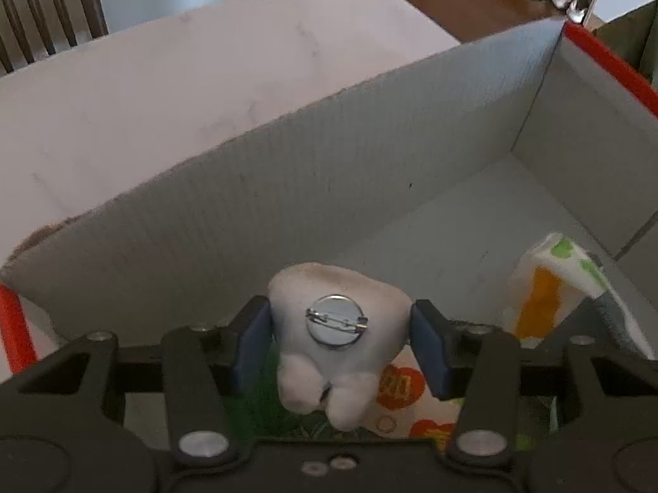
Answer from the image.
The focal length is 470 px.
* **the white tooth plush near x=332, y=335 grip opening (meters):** 0.039
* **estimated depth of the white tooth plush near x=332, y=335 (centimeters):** 14.0
